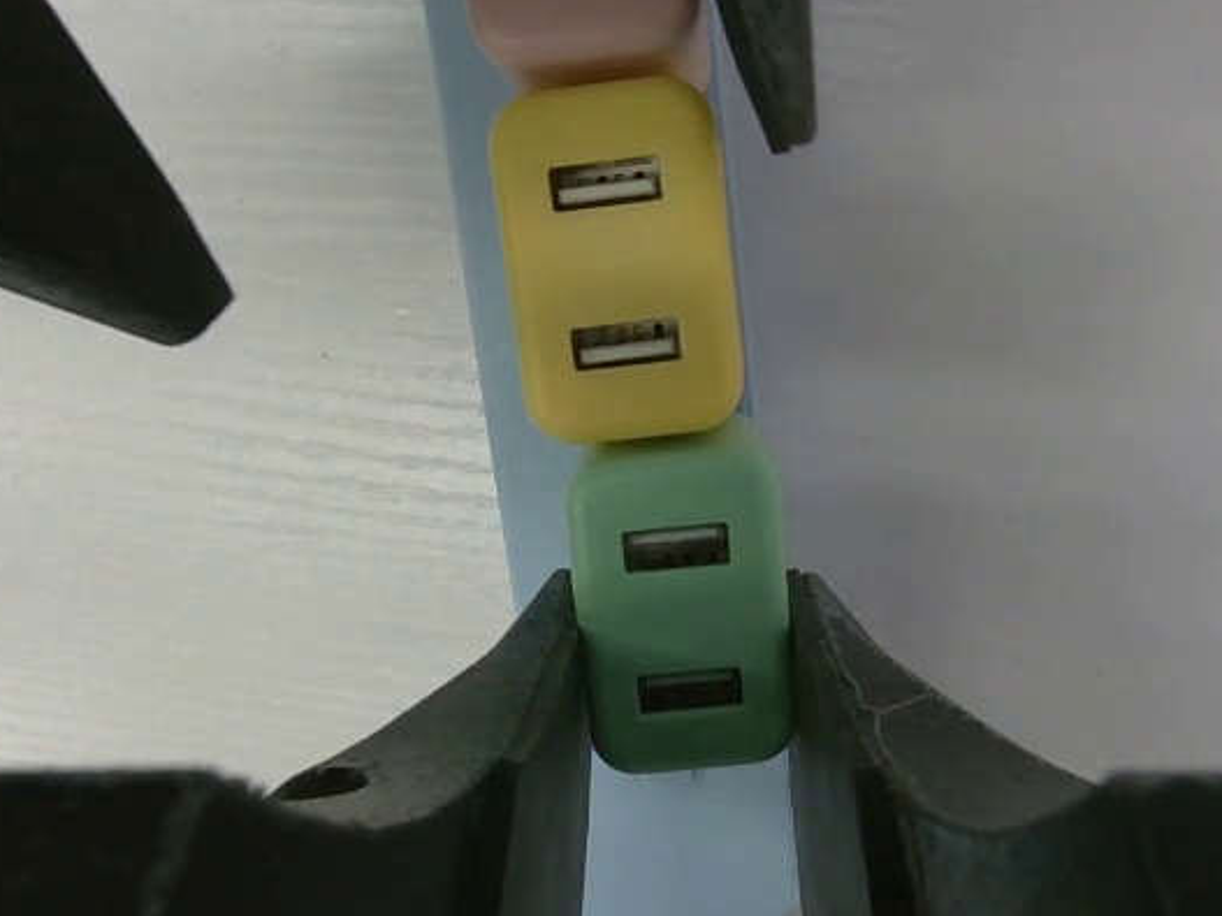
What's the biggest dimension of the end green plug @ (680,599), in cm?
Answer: 4 centimetres.
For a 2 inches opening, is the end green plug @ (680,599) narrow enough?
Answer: Yes.
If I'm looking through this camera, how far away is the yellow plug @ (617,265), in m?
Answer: 0.11 metres.
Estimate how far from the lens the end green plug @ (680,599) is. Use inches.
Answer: 5 inches.
